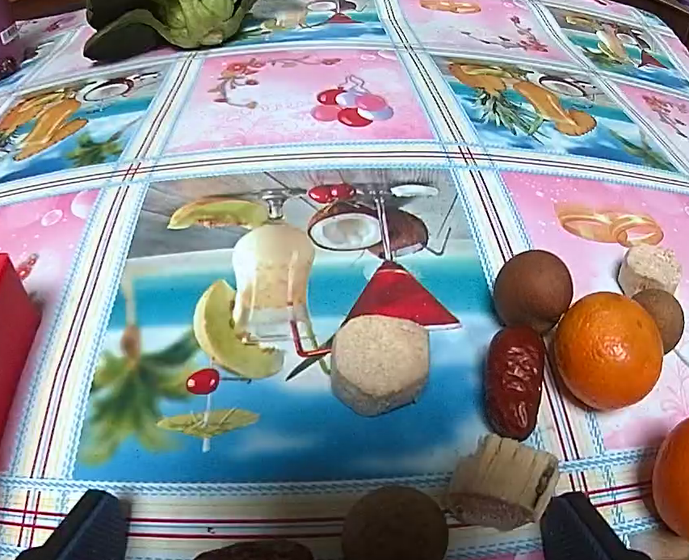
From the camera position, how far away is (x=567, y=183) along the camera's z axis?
0.196 m

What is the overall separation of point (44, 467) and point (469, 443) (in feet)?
0.364

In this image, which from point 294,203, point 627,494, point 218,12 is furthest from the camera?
point 218,12

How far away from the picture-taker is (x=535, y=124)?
23.4 cm

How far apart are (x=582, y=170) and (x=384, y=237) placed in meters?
0.111

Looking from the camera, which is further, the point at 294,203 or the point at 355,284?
the point at 294,203

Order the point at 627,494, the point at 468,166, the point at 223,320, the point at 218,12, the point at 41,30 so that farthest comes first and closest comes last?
the point at 41,30
the point at 218,12
the point at 468,166
the point at 223,320
the point at 627,494

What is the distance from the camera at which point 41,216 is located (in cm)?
17.6

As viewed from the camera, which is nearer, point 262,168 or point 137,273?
point 137,273

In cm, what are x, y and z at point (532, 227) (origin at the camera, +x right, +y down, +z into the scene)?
(6.9, -2.1, 17.4)

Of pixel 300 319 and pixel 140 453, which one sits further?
pixel 300 319

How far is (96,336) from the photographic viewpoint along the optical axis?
5.35 inches

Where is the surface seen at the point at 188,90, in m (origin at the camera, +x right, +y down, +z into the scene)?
(-0.085, -0.108, 0.254)

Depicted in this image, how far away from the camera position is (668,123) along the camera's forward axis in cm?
26.9

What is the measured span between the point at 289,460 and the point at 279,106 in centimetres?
18.0

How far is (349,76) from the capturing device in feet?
0.861

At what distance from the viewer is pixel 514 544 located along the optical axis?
9.7 cm

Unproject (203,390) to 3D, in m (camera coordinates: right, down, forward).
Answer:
(-0.037, 0.028, 0.124)

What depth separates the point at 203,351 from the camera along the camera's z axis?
5.24 inches

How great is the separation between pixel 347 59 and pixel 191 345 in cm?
21.8

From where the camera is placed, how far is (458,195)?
0.184 m

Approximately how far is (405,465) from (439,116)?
0.174 metres
